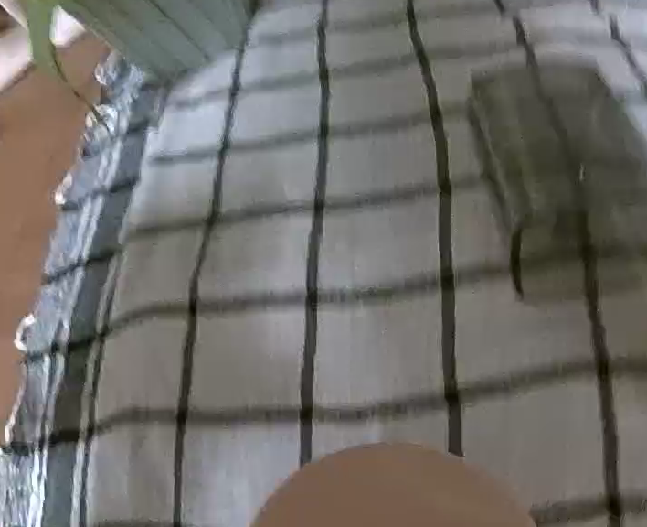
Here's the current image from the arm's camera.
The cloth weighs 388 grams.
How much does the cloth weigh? The cloth weighs 388 grams.
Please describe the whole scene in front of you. A pale cloth crossed by dark lines covers most of the view, with a shiny, silvery border along its left side and a brown surface beyond it. A blurry, dark grey-green object is at the upper right, and a pale green ridged object with a green leaf beside it is at the upper left. A smooth tan shape rises into view at the bottom.
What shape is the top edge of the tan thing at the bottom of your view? Rounded, like an arch
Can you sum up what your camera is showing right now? A pale cloth with a dark check pattern fills most of the view, with a blurry dark grey-green object at the upper right and part of a pale green ridged object at the upper left.
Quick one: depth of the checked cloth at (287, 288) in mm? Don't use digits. Two hundred fifty-nine millimetres.
